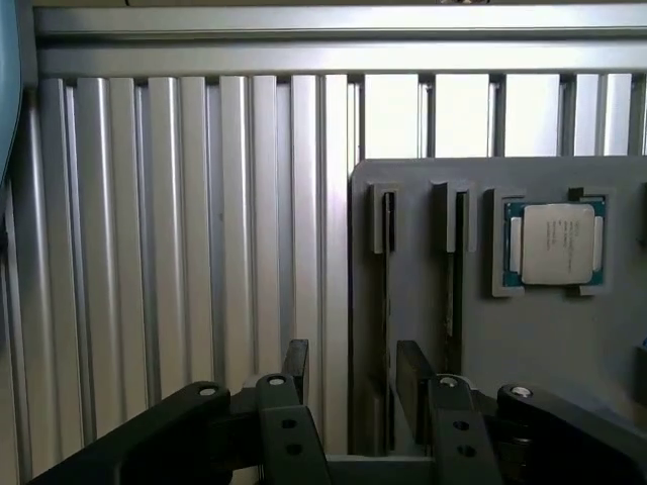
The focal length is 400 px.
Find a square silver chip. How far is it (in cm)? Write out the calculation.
Location: (558, 229)
Edge pixels: (558, 204), (558, 284)
Size in the image = 284 - 204 = 80 px
True size ≈ 4.2 cm
Distance = focal length · true size / size in the image = 400 · 4.2 / 80 = 21.0 cm
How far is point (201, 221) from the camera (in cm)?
23.2
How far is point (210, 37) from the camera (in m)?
0.227
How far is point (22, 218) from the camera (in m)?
0.233
